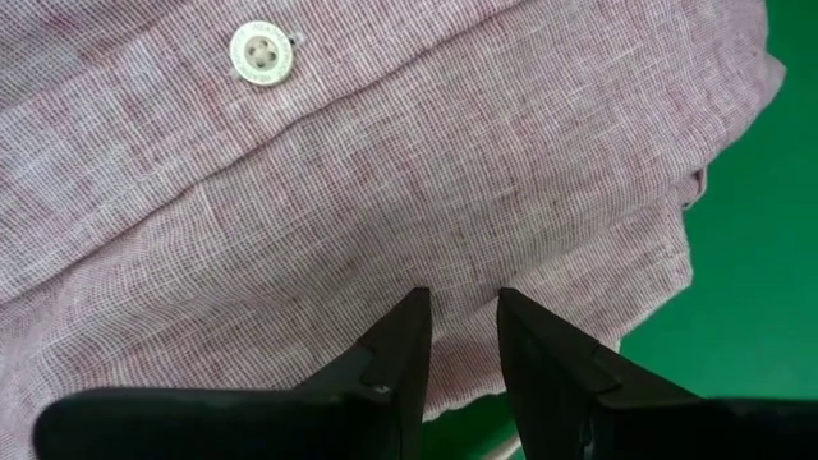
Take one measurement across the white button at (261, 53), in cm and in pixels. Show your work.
Physical span ≈ 1.4 cm
Edges: (230, 53), (292, 53)
Apparent span = 292 - 230 = 62 px
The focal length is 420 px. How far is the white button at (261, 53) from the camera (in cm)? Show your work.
Depth = focal length × physical span / apparent span = 420 × 1.4 / 62 = 9.5 cm
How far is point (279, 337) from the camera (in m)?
0.111
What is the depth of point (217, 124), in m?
0.100
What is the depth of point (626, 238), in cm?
12.3
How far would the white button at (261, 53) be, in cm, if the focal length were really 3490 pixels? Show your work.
Depth = focal length × physical span / apparent span = 3490 × 1.4 / 62 = 78.8 cm
